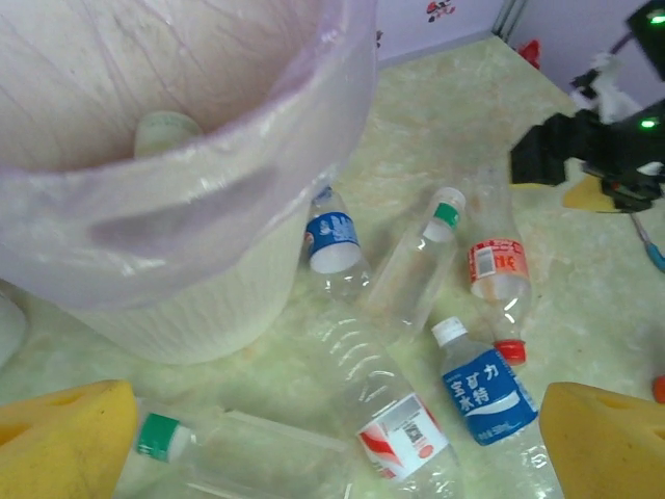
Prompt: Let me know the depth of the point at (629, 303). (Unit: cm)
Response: 49.3cm

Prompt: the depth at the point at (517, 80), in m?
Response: 0.703m

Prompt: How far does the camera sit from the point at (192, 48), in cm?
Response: 35.8cm

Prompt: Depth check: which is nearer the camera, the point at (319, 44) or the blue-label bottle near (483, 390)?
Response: the point at (319, 44)

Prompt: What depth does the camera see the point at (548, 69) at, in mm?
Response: 782mm

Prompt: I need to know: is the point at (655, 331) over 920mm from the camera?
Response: no

